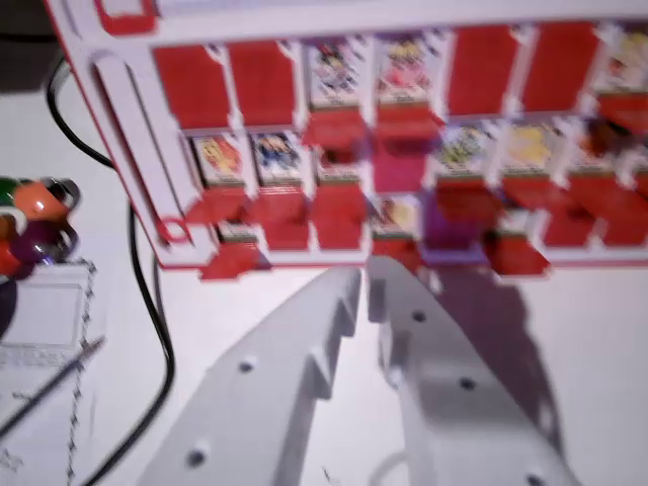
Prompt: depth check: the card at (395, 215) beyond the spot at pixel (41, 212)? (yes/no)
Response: no

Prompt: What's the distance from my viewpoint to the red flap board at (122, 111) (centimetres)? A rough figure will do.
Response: The depth is 17 cm.

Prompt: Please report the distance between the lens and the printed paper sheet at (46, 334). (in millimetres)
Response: 236 mm from the camera.

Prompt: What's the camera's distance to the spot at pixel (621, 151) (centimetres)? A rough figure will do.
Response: Estimated at 17 cm.

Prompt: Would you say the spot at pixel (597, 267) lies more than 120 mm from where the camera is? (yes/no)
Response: yes

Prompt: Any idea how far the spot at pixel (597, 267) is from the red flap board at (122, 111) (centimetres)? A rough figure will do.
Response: 27 cm

